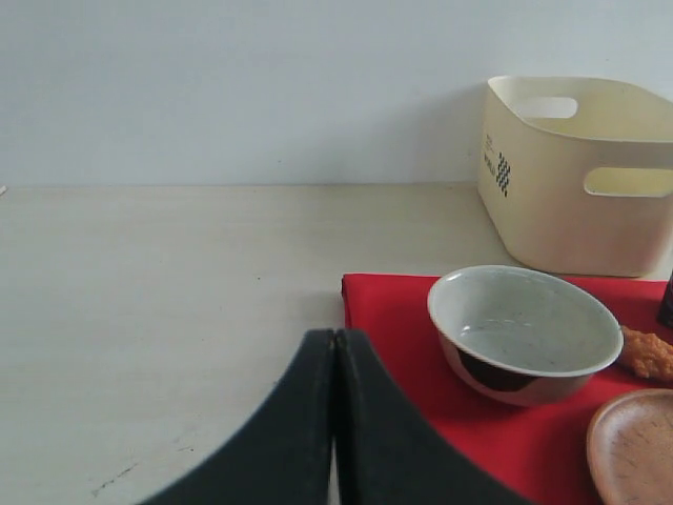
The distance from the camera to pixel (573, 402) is 0.349 metres.
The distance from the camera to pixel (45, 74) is 0.587 metres.
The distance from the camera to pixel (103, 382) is 0.374 metres.
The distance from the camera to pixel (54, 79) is 0.590 metres.
